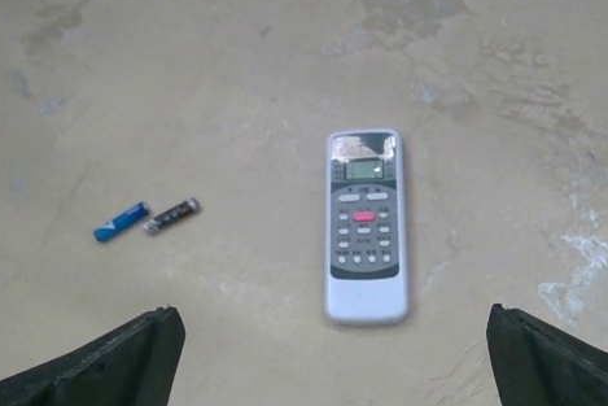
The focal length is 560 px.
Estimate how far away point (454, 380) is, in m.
0.353
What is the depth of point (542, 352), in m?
0.108
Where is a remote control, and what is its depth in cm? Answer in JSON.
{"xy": [366, 203], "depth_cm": 37.9}
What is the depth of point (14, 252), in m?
0.427
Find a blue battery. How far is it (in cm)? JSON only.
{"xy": [122, 222], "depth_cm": 41.1}
